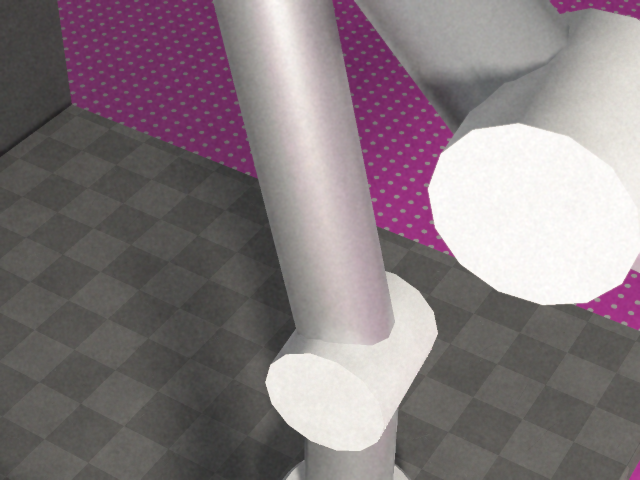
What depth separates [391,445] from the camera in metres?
0.921

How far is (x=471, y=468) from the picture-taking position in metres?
1.062

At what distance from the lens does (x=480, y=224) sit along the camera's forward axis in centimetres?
52.0

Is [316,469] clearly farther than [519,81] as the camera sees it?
Yes

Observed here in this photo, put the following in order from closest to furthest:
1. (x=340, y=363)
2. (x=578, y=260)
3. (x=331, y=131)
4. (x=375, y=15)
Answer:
(x=578, y=260) < (x=375, y=15) < (x=331, y=131) < (x=340, y=363)

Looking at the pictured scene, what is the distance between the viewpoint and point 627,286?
7.548ft

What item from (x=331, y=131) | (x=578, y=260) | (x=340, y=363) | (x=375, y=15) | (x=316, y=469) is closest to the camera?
(x=578, y=260)

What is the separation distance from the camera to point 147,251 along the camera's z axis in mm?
1265

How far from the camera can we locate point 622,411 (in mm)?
1111

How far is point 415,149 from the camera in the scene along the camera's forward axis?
2.607 m

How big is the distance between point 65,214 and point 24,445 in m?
0.305

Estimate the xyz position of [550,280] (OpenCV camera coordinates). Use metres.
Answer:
(0.094, 0.016, 0.521)

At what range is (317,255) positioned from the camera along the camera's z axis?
2.609 feet

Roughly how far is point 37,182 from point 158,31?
1651mm

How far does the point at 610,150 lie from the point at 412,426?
2.116 feet

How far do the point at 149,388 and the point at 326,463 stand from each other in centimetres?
26.3

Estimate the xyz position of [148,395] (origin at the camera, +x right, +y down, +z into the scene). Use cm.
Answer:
(-15.0, 13.6, 112.0)

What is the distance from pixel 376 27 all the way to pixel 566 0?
260.8 centimetres

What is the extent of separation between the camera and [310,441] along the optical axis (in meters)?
0.918

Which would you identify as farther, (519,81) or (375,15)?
(375,15)

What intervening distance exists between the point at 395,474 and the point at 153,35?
2.072 m

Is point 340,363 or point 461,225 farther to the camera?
point 340,363

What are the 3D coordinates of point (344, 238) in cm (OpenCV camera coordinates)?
(1.5, -0.1, 79.1)
